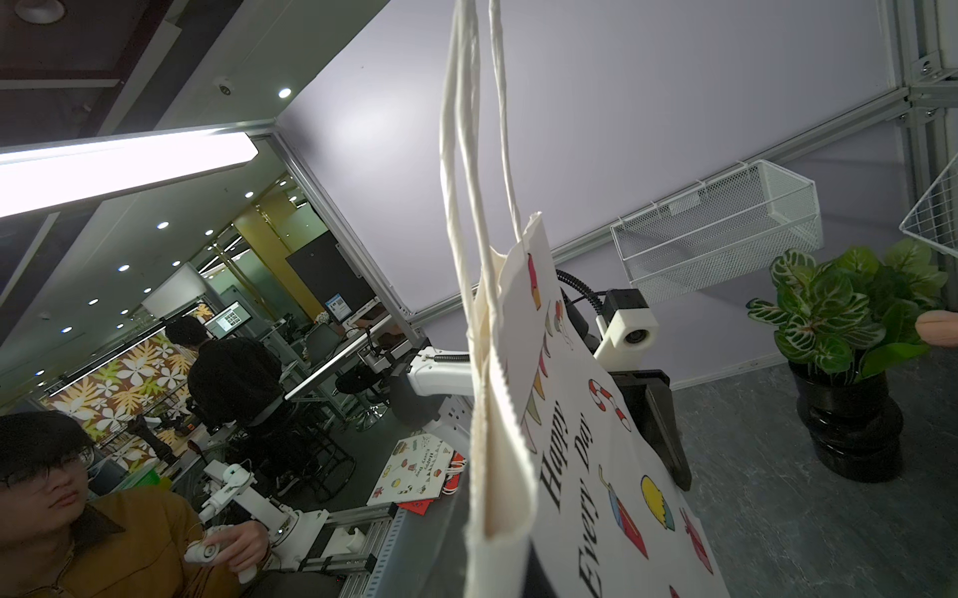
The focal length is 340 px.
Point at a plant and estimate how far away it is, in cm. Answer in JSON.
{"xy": [853, 302], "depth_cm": 38.7}
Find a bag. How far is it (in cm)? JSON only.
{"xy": [577, 501], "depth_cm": 10.4}
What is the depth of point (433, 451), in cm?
101.6
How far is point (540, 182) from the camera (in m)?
0.685
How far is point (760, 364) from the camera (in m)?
0.699
